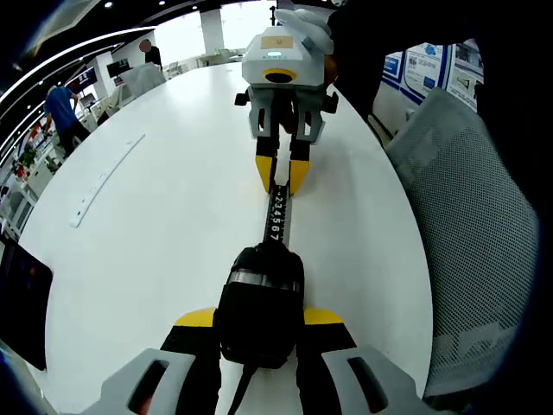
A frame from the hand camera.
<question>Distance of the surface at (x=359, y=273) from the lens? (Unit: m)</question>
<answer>0.172 metres</answer>
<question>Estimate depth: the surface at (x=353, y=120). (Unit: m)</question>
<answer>0.385 metres</answer>
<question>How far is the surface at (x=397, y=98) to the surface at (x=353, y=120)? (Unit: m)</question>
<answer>2.043 metres</answer>
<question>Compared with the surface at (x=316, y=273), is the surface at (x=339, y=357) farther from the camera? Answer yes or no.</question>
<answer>no</answer>
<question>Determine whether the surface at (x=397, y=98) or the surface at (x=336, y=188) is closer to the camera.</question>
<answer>the surface at (x=336, y=188)</answer>
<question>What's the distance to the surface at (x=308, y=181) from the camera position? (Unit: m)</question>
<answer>0.248 metres</answer>
